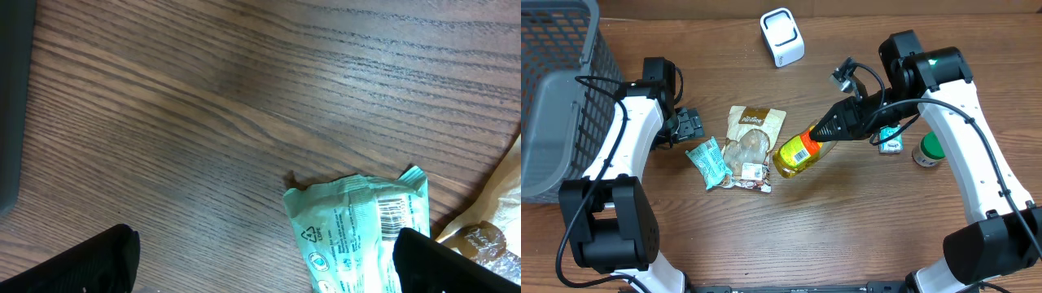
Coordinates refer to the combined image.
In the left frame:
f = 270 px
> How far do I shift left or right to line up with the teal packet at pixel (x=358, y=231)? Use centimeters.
Right 5.5 centimeters.
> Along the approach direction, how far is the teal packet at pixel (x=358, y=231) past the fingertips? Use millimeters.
~39 millimeters.
